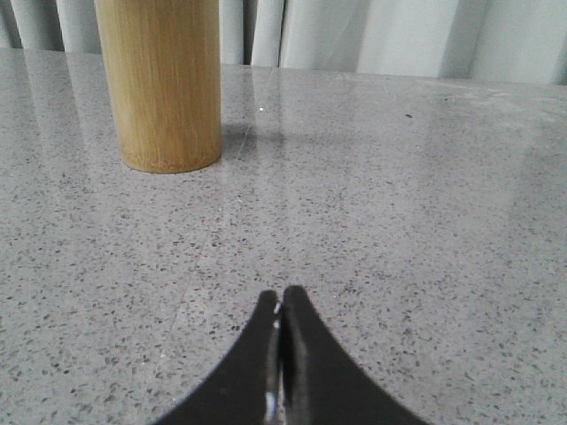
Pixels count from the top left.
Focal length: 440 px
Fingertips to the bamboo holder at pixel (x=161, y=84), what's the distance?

about 0.22 meters

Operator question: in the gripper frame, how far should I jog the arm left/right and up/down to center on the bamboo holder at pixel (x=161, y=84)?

0.08 meters to the left and 0.04 meters up

